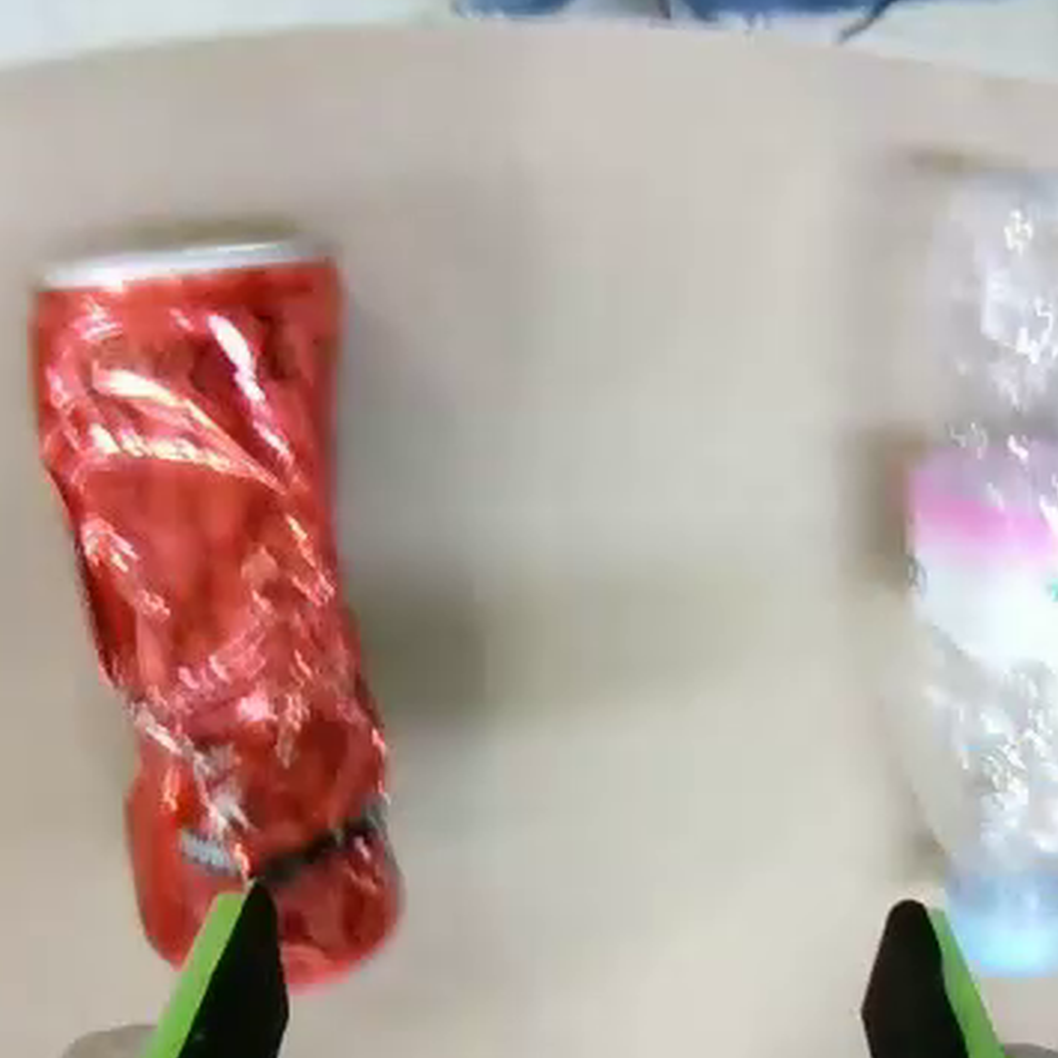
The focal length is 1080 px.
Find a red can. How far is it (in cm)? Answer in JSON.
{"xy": [189, 359], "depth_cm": 14.2}
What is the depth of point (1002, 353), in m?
0.180
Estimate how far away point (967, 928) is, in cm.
23.0
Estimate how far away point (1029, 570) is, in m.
0.181
